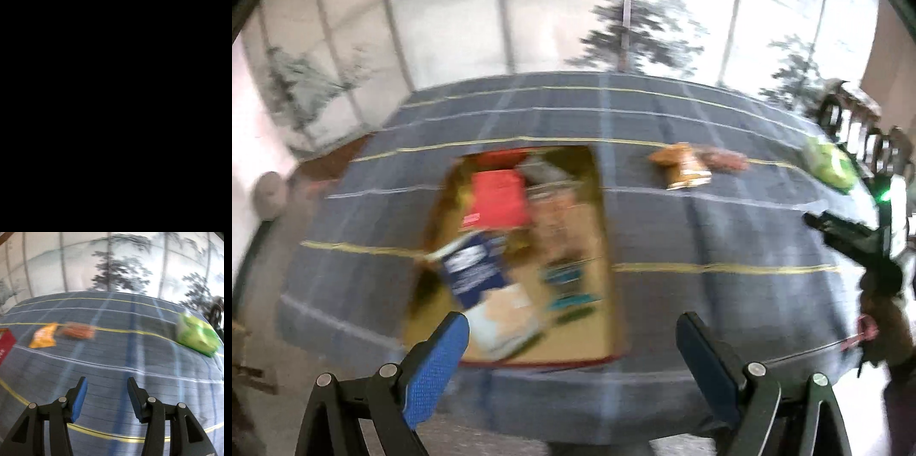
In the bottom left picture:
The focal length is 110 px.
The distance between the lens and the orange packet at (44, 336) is 20.5 cm.
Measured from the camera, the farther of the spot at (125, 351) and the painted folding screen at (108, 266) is the painted folding screen at (108, 266).
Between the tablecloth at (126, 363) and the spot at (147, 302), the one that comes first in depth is the tablecloth at (126, 363).
